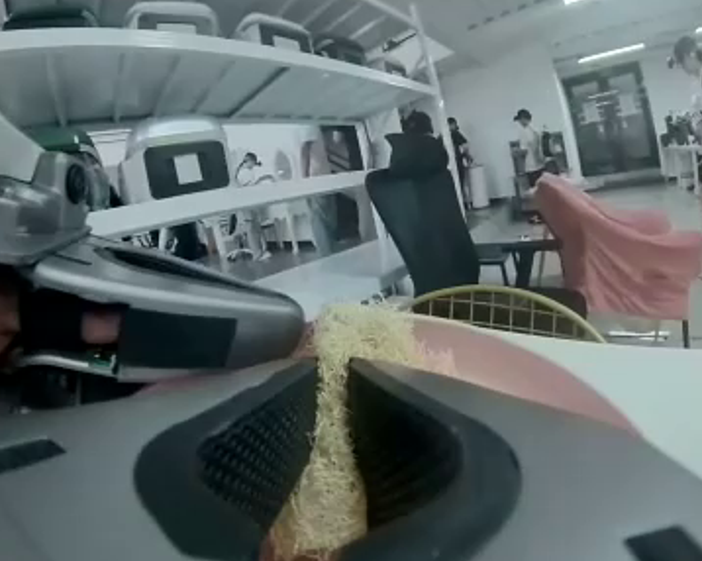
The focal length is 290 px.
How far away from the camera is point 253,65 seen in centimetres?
76.3

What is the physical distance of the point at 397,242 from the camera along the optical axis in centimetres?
98.1

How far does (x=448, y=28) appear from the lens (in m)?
2.980

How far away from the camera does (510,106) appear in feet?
13.515

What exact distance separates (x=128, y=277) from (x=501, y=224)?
4520mm

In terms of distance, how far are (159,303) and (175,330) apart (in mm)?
11

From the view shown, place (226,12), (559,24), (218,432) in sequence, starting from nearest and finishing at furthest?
(218,432)
(226,12)
(559,24)

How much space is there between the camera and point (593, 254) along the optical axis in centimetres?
101.0

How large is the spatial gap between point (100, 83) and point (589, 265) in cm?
182.7

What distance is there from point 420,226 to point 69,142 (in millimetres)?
1071

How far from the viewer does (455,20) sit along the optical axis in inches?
110.50

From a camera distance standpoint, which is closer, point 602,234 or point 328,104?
point 602,234

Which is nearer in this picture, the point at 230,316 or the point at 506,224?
the point at 230,316

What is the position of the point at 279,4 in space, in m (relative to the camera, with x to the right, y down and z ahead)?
(-0.313, -1.201, 0.938)

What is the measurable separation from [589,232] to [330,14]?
154.0 cm

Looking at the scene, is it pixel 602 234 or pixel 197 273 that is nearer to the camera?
pixel 197 273

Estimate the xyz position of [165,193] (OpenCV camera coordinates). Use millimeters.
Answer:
(-507, -221, 701)

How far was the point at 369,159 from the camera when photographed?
6.308ft

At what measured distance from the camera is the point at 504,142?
440.9 centimetres

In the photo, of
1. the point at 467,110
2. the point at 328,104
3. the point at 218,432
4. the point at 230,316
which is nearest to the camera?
the point at 218,432

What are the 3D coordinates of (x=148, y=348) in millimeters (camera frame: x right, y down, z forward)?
(-66, 25, 87)

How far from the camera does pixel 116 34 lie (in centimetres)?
41.0

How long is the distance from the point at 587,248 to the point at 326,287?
1052mm
